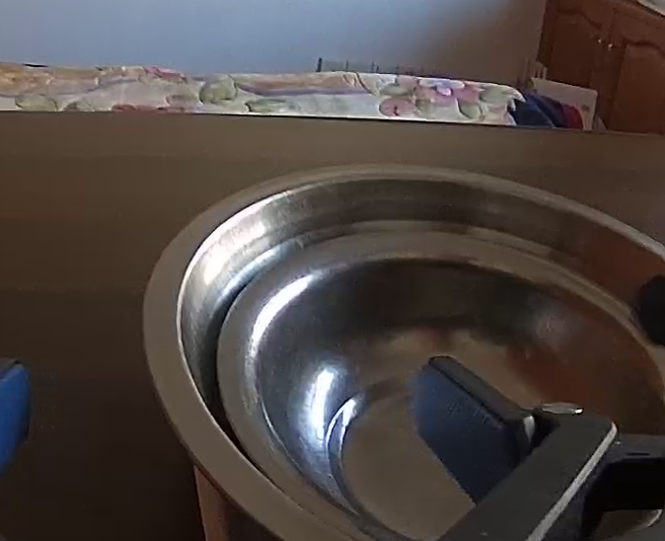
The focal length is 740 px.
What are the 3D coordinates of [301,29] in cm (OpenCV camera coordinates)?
(-8.4, -72.5, 213.5)

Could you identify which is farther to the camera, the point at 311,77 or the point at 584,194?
the point at 311,77

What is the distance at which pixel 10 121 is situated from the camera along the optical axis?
437mm

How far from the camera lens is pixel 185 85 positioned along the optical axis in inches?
52.90

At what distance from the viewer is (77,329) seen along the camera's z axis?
0.271 metres

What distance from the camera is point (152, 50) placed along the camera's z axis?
2050 millimetres

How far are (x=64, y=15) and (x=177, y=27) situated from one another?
33.6 centimetres

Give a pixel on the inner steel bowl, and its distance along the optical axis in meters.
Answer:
[417, 304], 0.226 meters

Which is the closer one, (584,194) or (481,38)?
(584,194)

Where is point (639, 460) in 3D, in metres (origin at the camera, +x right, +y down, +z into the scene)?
(0.043, 0.027, 0.093)

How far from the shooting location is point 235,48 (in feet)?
6.940

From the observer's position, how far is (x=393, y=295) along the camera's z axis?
0.730 ft

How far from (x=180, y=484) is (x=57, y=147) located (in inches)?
10.54

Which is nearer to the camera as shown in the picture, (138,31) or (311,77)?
(311,77)

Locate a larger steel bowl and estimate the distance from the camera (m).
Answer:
[212,266], 0.188 m

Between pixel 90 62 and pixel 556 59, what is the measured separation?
1.478 metres

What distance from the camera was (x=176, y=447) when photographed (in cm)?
22.8

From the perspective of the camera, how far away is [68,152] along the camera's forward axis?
0.410 metres

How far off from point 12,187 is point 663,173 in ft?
1.518

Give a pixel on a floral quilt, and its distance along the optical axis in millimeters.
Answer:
(123, 86), 1297 millimeters
